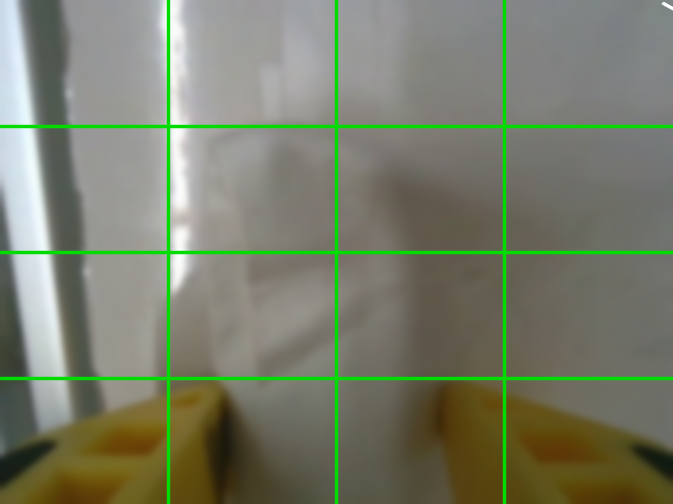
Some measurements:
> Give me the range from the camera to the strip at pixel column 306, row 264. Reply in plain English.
From where the picture was taken, the strip at pixel column 306, row 264 is about 0.078 m away.
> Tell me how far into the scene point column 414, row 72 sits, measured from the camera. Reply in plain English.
The z-distance from the camera to point column 414, row 72 is 0.084 m.
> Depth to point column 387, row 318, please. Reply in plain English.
The range from the camera to point column 387, row 318 is 0.084 m.
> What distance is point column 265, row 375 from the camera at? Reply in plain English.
Point column 265, row 375 is at a depth of 0.080 m.
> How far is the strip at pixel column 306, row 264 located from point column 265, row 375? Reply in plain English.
The distance separating the strip at pixel column 306, row 264 and point column 265, row 375 is roughly 0.023 m.
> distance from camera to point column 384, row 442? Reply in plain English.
The distance between the lens and point column 384, row 442 is 0.088 m.
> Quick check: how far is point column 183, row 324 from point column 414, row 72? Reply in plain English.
Going straight from point column 183, row 324 to point column 414, row 72 covers 0.074 m.
